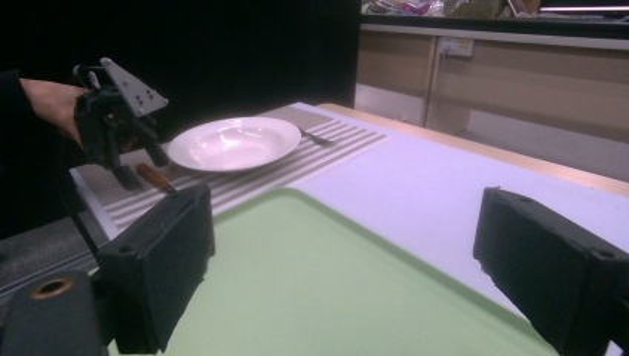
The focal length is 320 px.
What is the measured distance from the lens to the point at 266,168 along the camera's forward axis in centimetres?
50.7

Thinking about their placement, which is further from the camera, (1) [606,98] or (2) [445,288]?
(1) [606,98]

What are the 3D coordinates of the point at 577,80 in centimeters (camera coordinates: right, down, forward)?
(82.1, -30.1, 99.5)

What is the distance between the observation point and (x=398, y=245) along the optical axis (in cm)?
33.9

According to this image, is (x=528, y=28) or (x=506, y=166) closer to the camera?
(x=506, y=166)

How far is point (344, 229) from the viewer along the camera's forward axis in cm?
37.5

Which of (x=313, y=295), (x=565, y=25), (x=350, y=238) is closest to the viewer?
(x=313, y=295)

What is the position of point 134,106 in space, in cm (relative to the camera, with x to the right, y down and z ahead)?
(-22.9, -9.1, 40.9)

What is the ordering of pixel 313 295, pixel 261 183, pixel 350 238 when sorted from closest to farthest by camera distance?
pixel 313 295 → pixel 350 238 → pixel 261 183

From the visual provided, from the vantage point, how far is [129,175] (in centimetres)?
44.0

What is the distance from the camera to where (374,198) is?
432 millimetres

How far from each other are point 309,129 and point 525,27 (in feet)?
2.769

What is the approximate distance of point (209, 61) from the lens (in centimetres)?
81.2

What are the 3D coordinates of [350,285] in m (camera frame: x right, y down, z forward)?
(0.035, 0.102, 0.304)

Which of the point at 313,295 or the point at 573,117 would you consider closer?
the point at 313,295

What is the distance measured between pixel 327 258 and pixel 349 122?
40.4cm

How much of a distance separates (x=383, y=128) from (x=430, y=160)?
0.154m

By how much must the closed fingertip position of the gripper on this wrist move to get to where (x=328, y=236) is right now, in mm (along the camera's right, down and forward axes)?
(8, 60, 251)

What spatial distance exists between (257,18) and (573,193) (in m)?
0.795

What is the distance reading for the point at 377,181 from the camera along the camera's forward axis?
47.0 cm

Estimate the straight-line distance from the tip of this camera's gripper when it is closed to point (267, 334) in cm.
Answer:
19.7

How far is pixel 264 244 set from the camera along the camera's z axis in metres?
0.354

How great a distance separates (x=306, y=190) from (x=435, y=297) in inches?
8.60

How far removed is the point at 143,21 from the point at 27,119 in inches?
15.06

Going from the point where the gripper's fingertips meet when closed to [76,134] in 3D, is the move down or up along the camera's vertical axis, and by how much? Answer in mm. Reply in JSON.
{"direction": "up", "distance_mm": 64}

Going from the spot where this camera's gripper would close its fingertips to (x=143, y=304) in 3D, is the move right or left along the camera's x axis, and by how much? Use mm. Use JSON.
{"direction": "left", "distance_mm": 41}

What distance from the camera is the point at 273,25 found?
902mm
